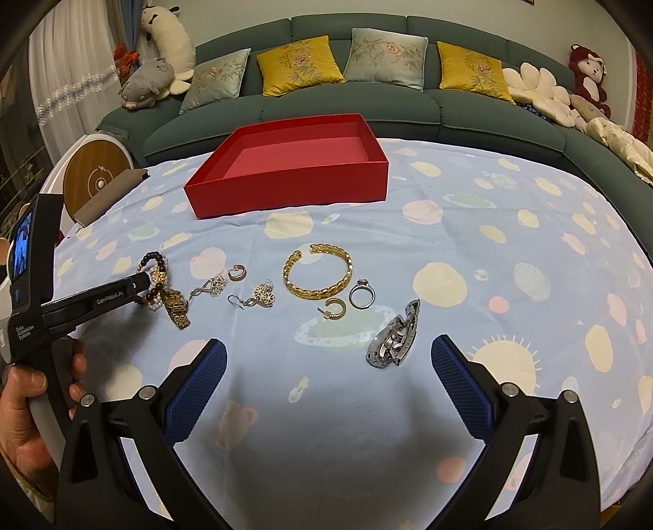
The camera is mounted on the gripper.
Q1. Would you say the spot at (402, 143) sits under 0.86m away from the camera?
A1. yes

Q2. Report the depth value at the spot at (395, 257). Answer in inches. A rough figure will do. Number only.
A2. 9

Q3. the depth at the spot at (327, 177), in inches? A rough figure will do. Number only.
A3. 10

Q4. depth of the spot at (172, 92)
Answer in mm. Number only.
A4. 1033

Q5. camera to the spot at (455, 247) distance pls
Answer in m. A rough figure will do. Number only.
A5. 0.22

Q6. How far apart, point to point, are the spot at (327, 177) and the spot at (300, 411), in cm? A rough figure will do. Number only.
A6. 22

